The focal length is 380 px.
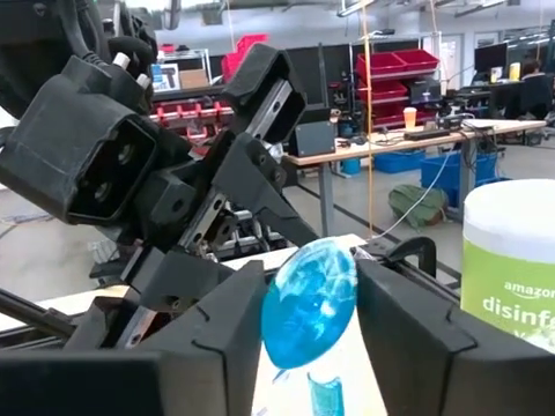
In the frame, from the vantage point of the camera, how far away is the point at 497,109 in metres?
4.360

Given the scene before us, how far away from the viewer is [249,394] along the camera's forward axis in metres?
0.083

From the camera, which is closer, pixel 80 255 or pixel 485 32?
pixel 80 255

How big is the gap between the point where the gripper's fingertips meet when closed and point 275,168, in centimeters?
9.4

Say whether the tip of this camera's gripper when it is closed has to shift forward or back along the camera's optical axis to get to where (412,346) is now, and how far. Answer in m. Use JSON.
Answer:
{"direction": "back", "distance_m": 0.038}

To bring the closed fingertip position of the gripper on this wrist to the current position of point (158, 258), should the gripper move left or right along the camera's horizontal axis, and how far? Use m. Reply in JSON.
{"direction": "left", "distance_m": 0.064}

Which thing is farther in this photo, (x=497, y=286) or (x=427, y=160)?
(x=427, y=160)

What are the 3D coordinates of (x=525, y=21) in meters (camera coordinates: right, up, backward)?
(3.384, 2.550, -5.102)

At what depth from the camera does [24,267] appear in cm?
286.1

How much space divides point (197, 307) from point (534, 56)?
6.401m

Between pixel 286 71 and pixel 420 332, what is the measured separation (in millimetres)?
154

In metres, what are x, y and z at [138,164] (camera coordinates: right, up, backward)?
(-0.062, 0.019, -0.164)

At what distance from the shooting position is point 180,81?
85.48 inches

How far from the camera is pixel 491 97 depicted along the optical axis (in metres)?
4.281

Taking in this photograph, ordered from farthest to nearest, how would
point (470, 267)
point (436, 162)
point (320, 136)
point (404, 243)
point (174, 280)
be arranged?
point (436, 162) → point (320, 136) → point (404, 243) → point (470, 267) → point (174, 280)

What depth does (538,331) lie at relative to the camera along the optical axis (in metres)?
0.265

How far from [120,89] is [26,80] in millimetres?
57

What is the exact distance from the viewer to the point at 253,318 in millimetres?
82

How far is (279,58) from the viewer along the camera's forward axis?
18.2 cm

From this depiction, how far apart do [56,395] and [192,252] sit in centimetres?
15.7

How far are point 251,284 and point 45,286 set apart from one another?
2.948 metres

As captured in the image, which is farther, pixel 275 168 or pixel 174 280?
pixel 275 168

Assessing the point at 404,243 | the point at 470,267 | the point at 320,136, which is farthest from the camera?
the point at 320,136

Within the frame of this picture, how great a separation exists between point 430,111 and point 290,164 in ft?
5.656

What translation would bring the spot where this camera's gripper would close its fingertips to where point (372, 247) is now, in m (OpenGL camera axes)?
(0.162, -0.053, -0.566)

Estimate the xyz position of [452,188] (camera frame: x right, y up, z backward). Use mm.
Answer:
(1441, 157, -3086)

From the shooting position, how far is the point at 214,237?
0.207 m
